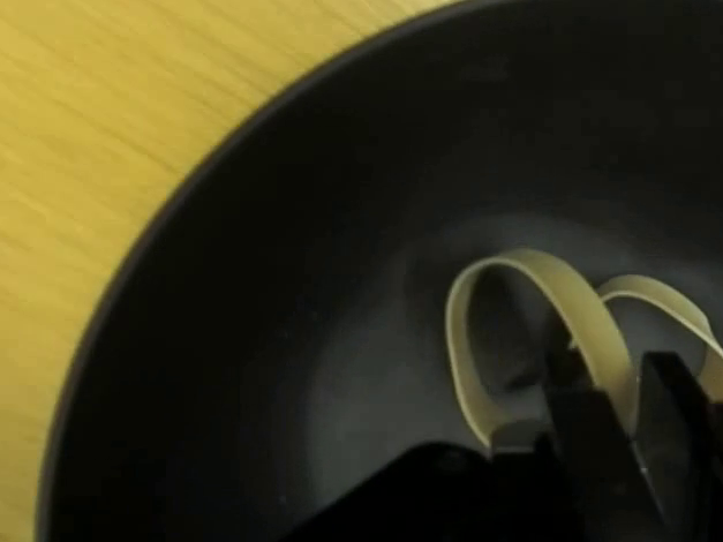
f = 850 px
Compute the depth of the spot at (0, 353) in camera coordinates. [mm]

184 millimeters from the camera.

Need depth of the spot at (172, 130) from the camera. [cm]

I'd estimate 17.8 centimeters.

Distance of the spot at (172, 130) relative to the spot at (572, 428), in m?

My estimate is 0.103 meters.

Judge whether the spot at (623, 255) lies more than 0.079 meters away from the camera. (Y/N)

Y

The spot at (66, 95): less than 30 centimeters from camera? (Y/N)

Y

